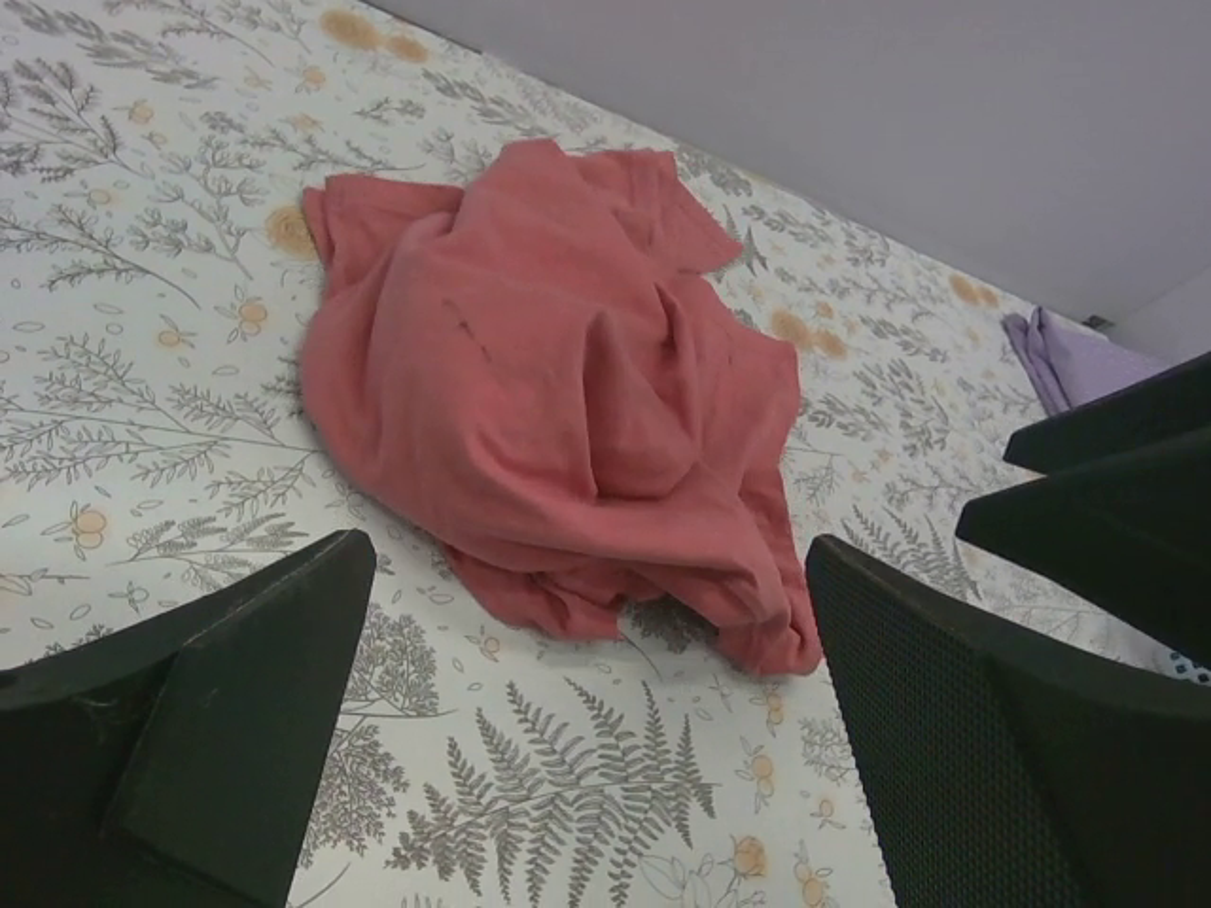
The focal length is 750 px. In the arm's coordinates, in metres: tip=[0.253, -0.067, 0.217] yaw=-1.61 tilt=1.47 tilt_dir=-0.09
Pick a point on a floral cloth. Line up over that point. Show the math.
Floral cloth: pixel (515, 767)
Going straight down, the gripper lands at: (359, 747)
Gap right in the image ≈ 0.068 m
Gap up in the image ≈ -0.002 m
Image right, in the arm's axes = (cos(yaw), sin(yaw)) = (cos(-1.61), sin(-1.61)) = (-0.039, -0.999)
Image up, in the arm's axes = (-sin(yaw), cos(yaw)) = (0.999, -0.039)
Move = gap right · image right + gap up · image up = 0.068 · (-0.039, -0.999) + (-0.002) · (0.999, -0.039) = (-0.005, -0.068) m
New position = tip + move = (0.253, -0.067) + (-0.005, -0.068) = (0.248, -0.135) m
Length of the move = √((-0.005)² + (-0.068)²) = 0.068 m
Lined up to begin with (within 0.02 m)? 0.068 ≥ 0.02, so no
